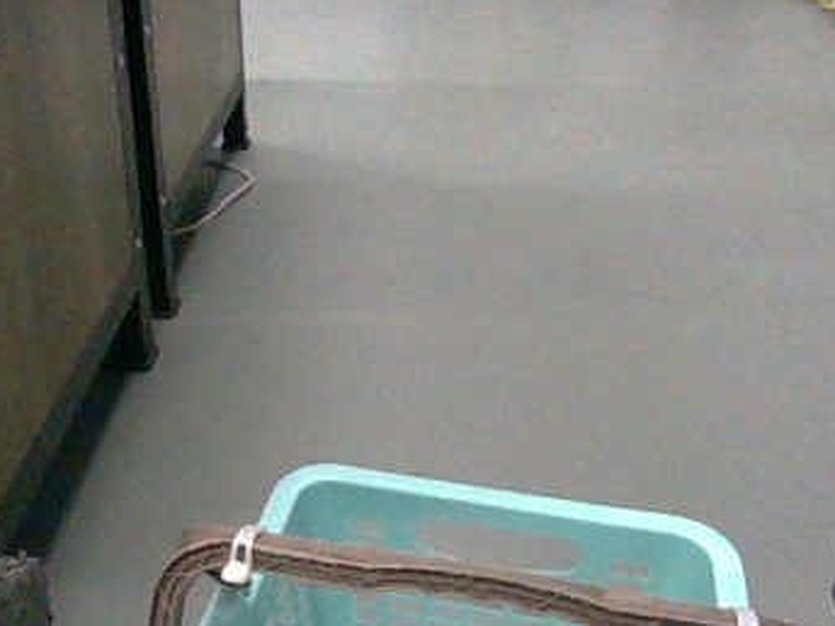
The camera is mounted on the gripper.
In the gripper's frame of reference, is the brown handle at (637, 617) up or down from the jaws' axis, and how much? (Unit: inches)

7.5 inches down

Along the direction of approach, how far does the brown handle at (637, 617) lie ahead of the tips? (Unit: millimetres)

192 millimetres

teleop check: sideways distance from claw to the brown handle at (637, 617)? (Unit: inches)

4.1 inches right

